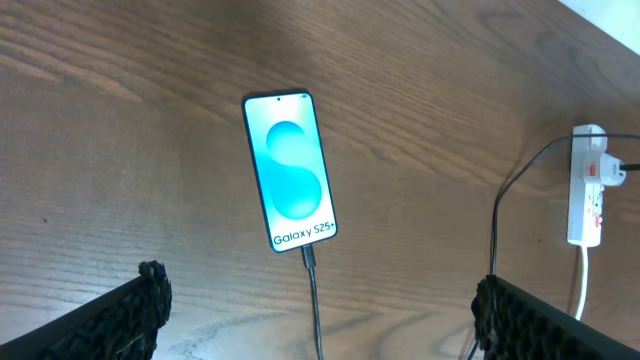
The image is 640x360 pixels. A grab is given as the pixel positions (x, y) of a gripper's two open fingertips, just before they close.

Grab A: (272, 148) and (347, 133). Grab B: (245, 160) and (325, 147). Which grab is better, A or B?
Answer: B

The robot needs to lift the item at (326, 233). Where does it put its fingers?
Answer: [[245, 163], [325, 146]]

